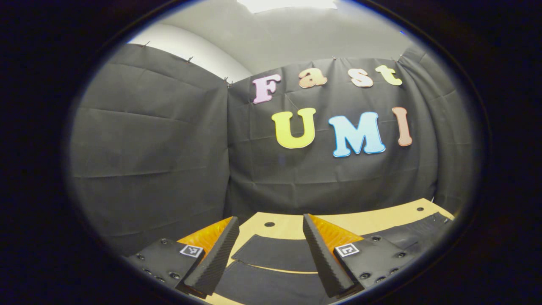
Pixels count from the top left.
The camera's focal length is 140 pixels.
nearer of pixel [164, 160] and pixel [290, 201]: Pixel [164, 160]
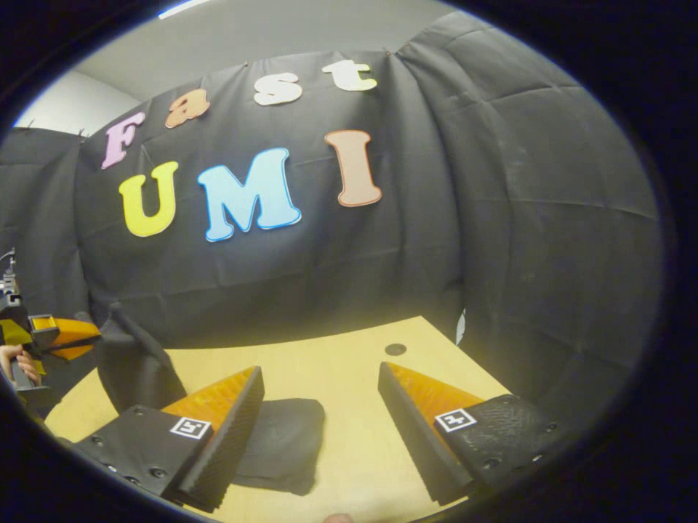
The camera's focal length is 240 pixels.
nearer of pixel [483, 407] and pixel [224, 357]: Pixel [483, 407]
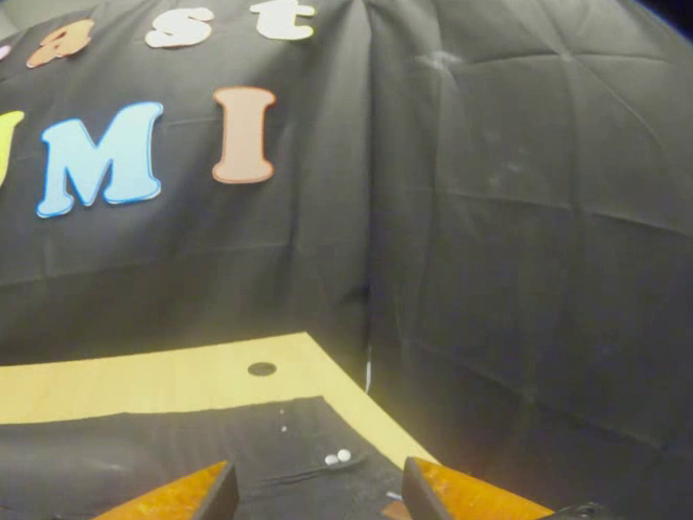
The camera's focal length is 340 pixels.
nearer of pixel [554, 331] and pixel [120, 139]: Pixel [554, 331]
